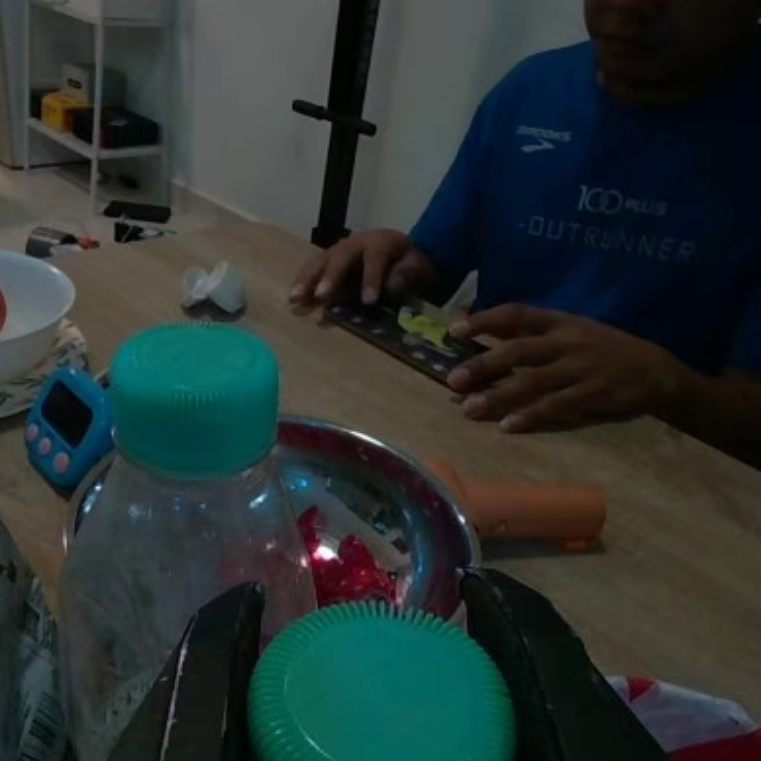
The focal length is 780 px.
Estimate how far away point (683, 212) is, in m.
0.679
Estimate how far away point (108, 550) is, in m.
0.145
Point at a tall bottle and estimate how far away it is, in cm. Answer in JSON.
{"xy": [191, 510], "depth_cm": 13.5}
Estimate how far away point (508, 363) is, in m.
0.564
